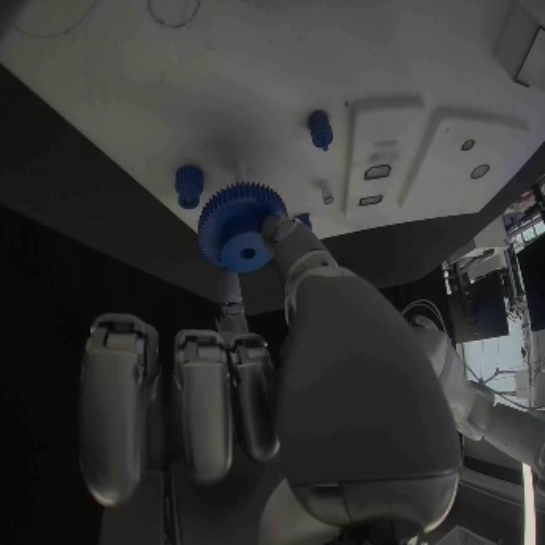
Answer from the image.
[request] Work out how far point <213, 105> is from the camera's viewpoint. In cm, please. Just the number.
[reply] 11.0
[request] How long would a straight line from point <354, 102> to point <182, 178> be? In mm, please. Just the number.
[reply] 122
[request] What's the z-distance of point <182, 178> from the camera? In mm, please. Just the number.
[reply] 142
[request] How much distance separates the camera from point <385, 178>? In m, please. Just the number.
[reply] 0.170
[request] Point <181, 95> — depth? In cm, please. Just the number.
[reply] 10.0
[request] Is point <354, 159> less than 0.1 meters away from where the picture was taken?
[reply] No.
